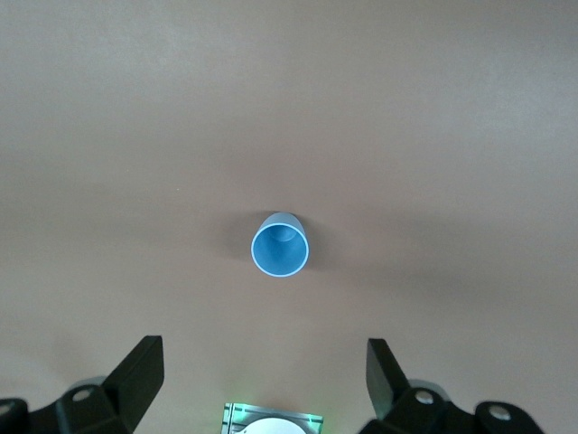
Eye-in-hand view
Checking: how far is the spot at pixel (x=211, y=339) from my camera right now?
63.4 centimetres.
What's the spatial distance between the spot at pixel (x=433, y=297) and the cup at (x=279, y=246)?
27.9 centimetres.
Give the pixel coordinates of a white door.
No white door in view.
